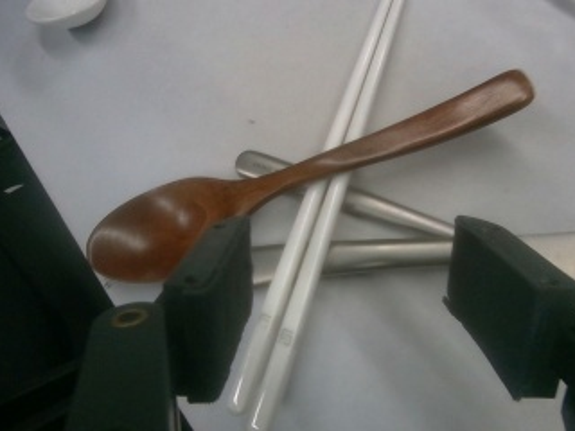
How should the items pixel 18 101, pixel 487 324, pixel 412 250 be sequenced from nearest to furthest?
pixel 487 324
pixel 412 250
pixel 18 101

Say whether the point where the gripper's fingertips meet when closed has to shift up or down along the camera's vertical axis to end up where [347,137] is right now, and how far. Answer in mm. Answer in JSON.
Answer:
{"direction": "up", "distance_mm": 41}

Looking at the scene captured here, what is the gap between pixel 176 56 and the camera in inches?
8.09

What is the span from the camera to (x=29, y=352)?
20.6 cm

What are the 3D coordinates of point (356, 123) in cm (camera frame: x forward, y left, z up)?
(17.2, -3.1, 4.1)

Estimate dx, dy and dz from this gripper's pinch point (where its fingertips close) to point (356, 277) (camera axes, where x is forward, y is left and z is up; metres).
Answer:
(0.043, -0.011, -0.018)

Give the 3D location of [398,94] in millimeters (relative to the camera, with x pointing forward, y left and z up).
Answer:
(174, -50, 55)

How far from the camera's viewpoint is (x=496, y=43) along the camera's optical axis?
0.17 m

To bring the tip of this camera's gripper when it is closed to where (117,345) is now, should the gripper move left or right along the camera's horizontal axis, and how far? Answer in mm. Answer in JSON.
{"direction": "left", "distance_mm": 43}

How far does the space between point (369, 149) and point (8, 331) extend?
0.20 m

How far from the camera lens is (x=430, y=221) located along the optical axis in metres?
0.15

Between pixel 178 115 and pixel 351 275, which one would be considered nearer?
pixel 351 275

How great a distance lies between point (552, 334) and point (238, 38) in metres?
0.19

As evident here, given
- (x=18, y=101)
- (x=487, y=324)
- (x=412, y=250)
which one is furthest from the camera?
(x=18, y=101)

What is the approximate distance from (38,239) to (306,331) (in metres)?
0.18

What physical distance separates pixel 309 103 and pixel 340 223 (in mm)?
61

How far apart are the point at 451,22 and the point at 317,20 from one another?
6.5 cm

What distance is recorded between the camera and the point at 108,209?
0.612ft

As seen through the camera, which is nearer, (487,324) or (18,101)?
(487,324)

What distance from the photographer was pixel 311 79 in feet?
0.61

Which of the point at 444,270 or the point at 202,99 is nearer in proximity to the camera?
the point at 444,270

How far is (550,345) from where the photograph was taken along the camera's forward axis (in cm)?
6.6

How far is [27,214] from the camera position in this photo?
247 mm

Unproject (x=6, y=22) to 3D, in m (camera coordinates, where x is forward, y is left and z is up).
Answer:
(0.236, 0.161, 0.111)

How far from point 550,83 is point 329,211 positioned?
113 millimetres

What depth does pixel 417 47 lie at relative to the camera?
179 millimetres

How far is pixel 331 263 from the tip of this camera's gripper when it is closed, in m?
0.04
